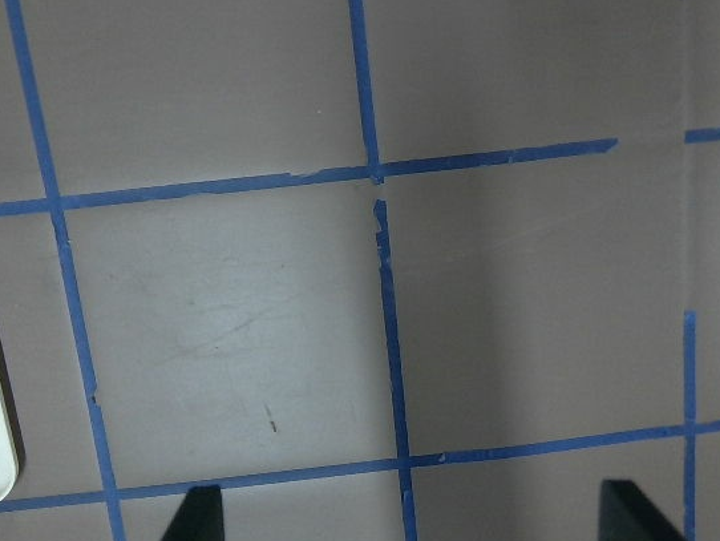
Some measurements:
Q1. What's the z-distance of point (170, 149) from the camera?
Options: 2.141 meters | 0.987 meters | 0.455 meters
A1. 0.455 meters

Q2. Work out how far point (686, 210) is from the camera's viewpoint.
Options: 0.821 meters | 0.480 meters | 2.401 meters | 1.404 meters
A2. 0.480 meters

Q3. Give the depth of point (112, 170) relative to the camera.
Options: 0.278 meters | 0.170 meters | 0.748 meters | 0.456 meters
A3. 0.456 meters

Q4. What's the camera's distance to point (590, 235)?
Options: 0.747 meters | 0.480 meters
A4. 0.480 meters

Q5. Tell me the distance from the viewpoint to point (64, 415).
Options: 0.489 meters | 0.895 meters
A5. 0.489 meters

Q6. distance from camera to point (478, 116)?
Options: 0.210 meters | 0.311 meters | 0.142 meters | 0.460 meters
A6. 0.460 meters

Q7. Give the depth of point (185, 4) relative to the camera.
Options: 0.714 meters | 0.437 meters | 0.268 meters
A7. 0.437 meters

